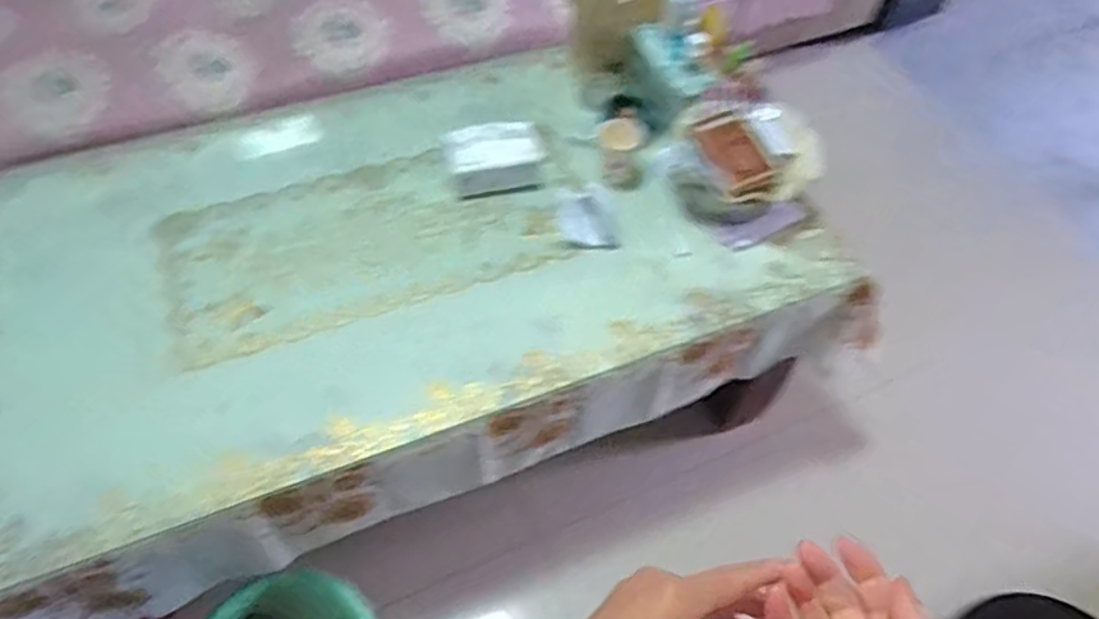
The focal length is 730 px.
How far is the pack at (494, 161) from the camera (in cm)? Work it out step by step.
Edge pixels: (443, 155), (546, 155)
Physical size: about 16.4 cm
Size in the image = 546 - 443 = 103 px
Depth = focal length * physical size / size in the image = 730 * 16.4 / 103 = 116.2 cm
